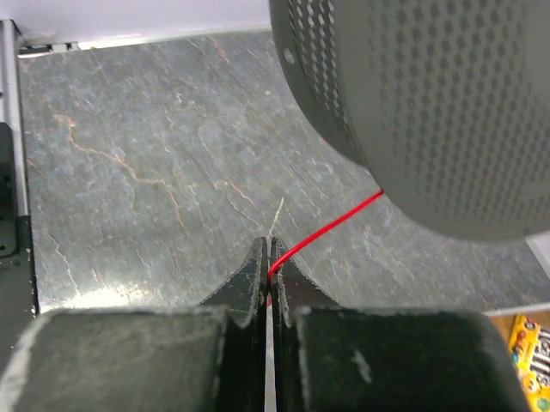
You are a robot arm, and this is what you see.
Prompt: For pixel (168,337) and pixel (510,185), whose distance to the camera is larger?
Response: pixel (510,185)

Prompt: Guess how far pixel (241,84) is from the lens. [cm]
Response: roughly 58.0 cm

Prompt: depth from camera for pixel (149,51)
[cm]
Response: roughly 57.7 cm

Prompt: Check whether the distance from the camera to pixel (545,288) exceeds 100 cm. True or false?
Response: false

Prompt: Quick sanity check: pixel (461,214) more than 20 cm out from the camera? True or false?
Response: false

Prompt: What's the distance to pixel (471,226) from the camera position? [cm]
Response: roughly 13.8 cm

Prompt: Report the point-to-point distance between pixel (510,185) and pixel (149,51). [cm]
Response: roughly 60.3 cm

